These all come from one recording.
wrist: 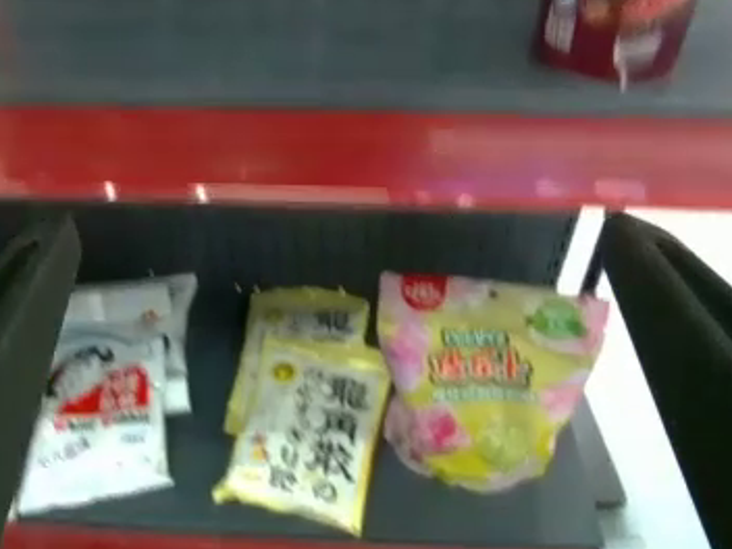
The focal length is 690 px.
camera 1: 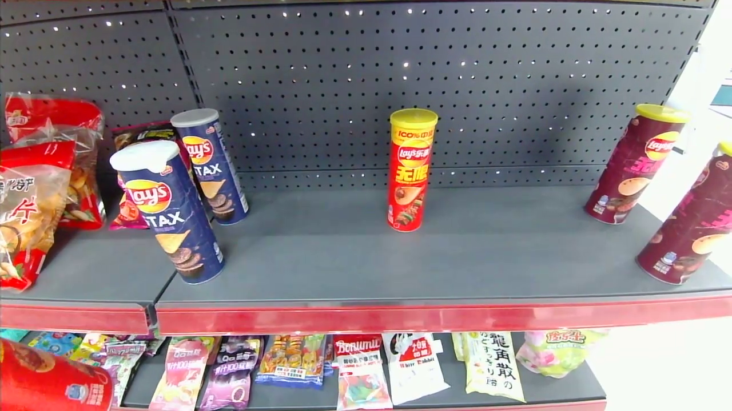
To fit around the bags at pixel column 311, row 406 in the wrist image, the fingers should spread twelve centimetres.
